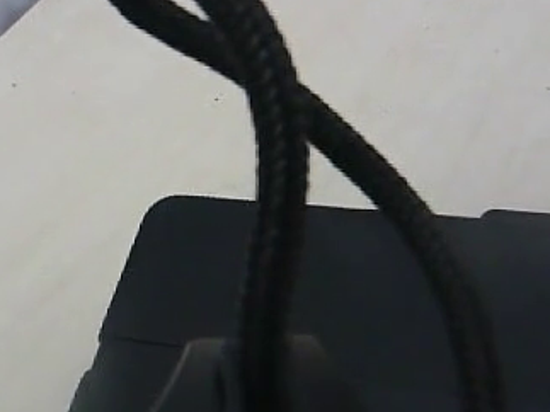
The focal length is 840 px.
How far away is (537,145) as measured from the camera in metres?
0.352

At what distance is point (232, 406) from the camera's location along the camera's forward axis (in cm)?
9.4

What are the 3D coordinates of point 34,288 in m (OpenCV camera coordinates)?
(-0.110, 0.038, 0.382)

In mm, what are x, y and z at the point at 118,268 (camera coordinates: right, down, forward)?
(-71, 28, 375)

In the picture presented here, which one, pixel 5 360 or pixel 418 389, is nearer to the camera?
pixel 418 389

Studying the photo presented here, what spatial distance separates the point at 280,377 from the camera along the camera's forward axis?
0.330 feet

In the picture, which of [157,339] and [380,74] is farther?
[380,74]

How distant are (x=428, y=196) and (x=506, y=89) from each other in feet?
0.212

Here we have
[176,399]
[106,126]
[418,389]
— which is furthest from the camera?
[106,126]

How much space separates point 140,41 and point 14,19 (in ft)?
0.350

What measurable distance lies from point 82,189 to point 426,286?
21.2cm

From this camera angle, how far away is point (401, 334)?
249 millimetres

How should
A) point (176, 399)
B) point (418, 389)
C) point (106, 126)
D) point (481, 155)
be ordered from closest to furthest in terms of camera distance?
1. point (176, 399)
2. point (418, 389)
3. point (481, 155)
4. point (106, 126)

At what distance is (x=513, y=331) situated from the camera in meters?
0.241

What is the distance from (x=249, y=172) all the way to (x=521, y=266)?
163 mm

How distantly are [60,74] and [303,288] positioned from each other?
26.2cm

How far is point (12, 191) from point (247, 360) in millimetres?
346

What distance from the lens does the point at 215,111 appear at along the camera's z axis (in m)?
0.417

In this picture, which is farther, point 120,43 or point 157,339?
point 120,43

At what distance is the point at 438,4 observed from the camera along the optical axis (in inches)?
16.47

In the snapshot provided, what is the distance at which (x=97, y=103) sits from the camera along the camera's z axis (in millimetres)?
447

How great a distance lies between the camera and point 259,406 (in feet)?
0.345

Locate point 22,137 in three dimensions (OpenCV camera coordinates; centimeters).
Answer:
(-13.5, -3.7, 44.7)
